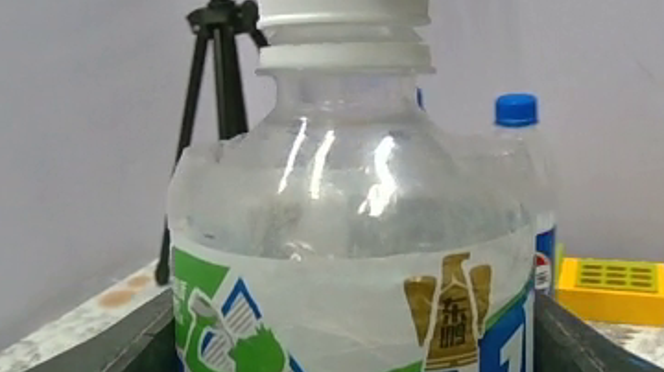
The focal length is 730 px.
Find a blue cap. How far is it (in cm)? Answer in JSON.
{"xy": [515, 105], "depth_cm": 50.6}
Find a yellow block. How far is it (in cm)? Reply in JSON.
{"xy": [600, 290], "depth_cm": 65.6}
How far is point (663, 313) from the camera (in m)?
0.644
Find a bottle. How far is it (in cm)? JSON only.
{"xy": [355, 271], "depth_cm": 10.1}
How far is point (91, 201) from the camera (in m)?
0.814
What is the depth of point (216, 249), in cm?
10.6
